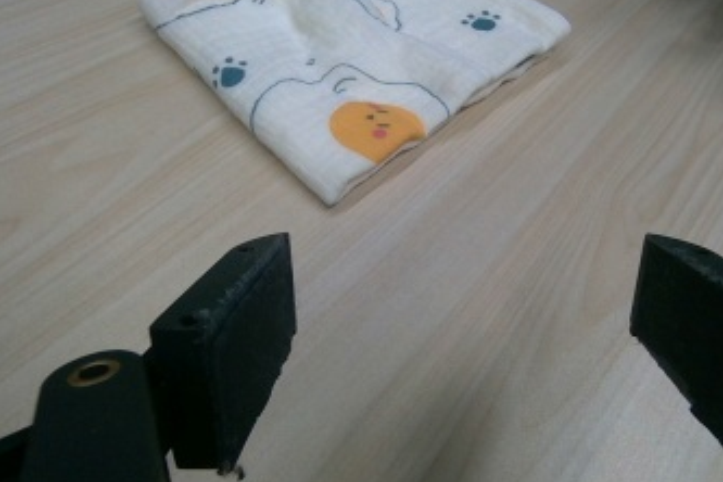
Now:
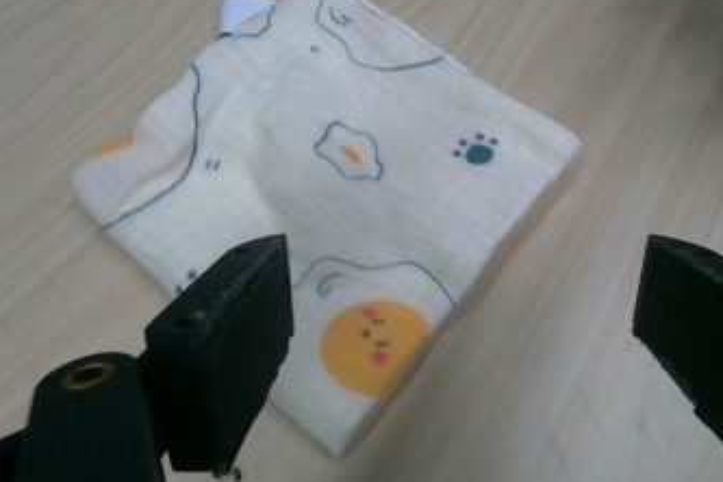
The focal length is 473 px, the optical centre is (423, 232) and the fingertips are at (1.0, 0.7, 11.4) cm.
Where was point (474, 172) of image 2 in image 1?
[478, 34]
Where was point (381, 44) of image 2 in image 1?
out of view
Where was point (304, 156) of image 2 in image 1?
out of view
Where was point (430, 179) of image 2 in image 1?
[441, 35]
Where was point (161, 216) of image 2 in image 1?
[211, 20]
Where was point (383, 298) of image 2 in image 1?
[388, 103]
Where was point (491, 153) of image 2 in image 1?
[494, 24]
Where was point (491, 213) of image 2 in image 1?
[489, 60]
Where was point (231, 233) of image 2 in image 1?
[267, 42]
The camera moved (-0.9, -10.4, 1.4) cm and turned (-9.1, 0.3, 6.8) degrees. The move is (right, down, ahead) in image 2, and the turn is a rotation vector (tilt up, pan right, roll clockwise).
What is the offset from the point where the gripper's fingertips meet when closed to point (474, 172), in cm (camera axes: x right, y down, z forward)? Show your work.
Match in image 1: (478, 34)
Lens distortion: small
Without the rotation = (478, 34) rotated by (9.1, -0.3, -6.8) degrees = (450, -67)
Shift in y = -67 - 172 = -239 px
Pixels from centre = -67 - 232 = -299 px
Depth = (focal length * move down - pixels from centre * move ahead) / shift = (473 * (-10.4) - (-299) * 1.4) / (-239) = (-4919.2 - (-418.6)) / (-239) = -4500.6 / (-239) = 18.8 cm
Right of the camera = (x - centre x) * depth / focal length = (474 - 423) * 18.8 / 473 = 2.0 cm
Down from the camera = (y - centre y) * depth / focal length = (172 - 232) * 18.8 / 473 = -2.4 cm
Offset = (right, down, depth) - fingertips = (2.0, -2.4, 18.8) - (1.0, 0.7, 11.4) = (1.0, -3.1, 7.4) cm
If I closed now, would that point be between the fingertips? no
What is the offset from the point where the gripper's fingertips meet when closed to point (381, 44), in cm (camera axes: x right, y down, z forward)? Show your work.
Match in image 1: out of view, so can't triangulate
Depth by eye ~ 20.8 cm
Right of the camera = (x - centre x) * depth / focal length = (381 - 423) * 20.8 / 473 = -1.8 cm
Down from the camera = (y - centre y) * depth / focal length = (44 - 232) * 20.8 / 473 = -8.3 cm
Offset = (right, down, depth) - fingertips = (-1.8, -8.3, 20.8) - (1.0, 0.7, 11.4) = (-2.8, -9.0, 9.4) cm
If I closed now, would that point be between the fingertips? no
